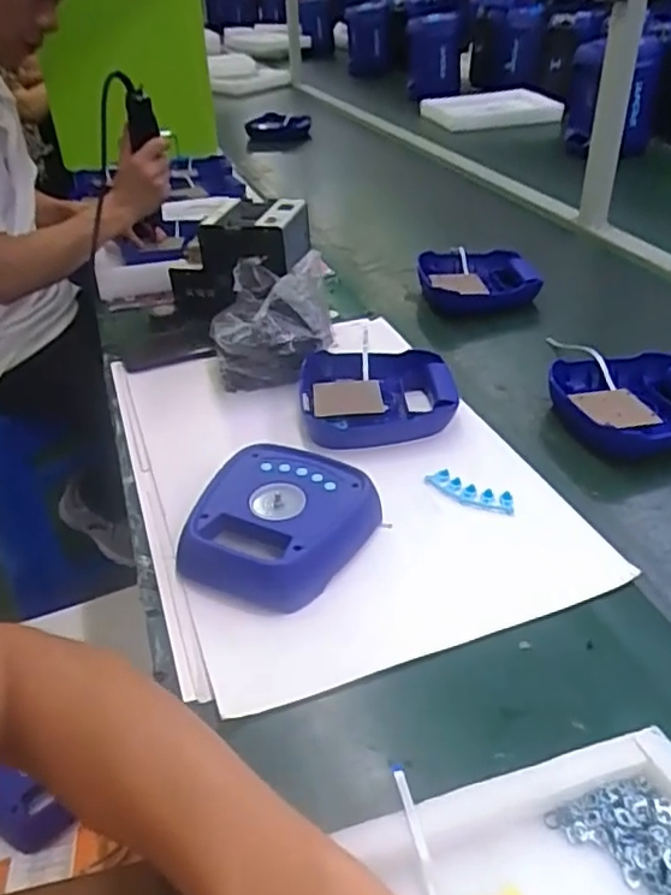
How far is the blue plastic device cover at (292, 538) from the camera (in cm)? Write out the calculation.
Opposite edges: (199, 496), (354, 556)
Real size ≈ 15.6 cm
Size in the image = √((354 − 199)² + (556 − 496)²) = 166 px
Focal length ≈ 700 px
Distance from the camera = focal length × real size / size in the image = 700 × 15.6 / 166 = 65.8 cm
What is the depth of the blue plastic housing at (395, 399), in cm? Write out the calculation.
Opposite edges: (299, 400), (459, 398)
Real size ≈ 19.0 cm
Size in the image = √((459 − 299)² + (400 − 398)²) = 160 px
Distance from the camera = focal length × real size / size in the image = 700 × 19.0 / 160 = 83.1 cm
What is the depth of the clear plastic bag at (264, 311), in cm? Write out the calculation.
Opposite edges: (252, 258), (252, 390)
Real size ≈ 17.1 cm
Size in the image = 390 − 258 = 132 px
Distance from the camera = focal length × real size / size in the image = 700 × 17.1 / 132 = 90.7 cm
